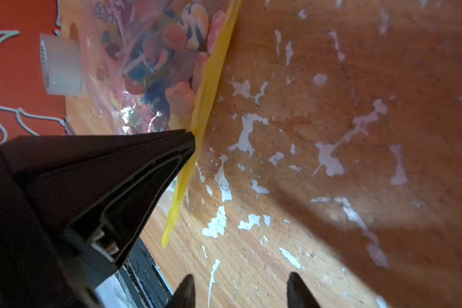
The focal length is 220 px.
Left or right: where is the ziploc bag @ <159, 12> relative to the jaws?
left
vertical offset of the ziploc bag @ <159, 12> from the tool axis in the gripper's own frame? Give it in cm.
10.5 cm up
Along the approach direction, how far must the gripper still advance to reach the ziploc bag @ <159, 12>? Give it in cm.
13.1 cm
